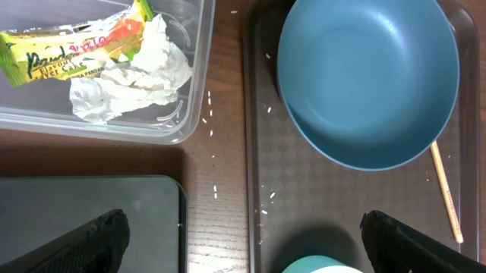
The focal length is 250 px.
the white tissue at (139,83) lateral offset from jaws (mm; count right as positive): -90
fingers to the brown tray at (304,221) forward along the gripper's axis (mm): 140
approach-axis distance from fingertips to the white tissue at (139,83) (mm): 138
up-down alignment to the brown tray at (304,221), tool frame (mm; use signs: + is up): -138
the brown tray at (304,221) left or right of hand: right
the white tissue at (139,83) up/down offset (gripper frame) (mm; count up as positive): 21
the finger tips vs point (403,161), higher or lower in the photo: lower
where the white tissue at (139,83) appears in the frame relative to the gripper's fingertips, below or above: above
